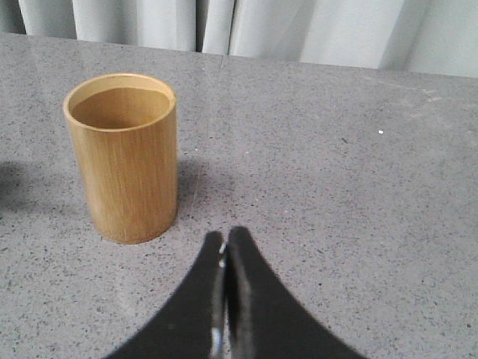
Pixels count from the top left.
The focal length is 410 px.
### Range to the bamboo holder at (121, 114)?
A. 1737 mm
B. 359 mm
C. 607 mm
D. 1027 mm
B.

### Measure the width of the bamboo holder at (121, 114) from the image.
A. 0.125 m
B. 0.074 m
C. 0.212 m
B.

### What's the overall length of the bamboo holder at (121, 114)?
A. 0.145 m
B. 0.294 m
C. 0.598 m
A.

